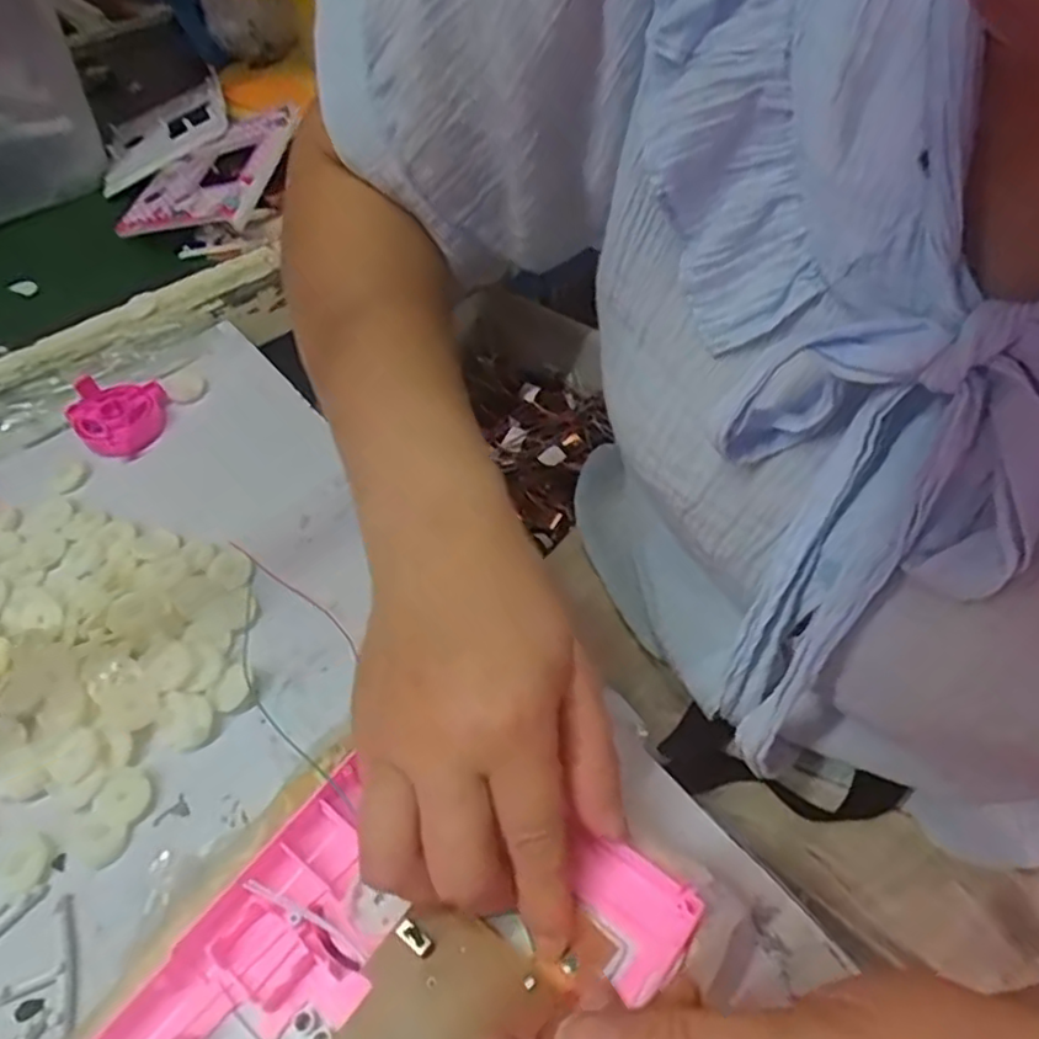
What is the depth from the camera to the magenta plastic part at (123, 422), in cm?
47.5
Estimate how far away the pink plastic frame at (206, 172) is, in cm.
61.0
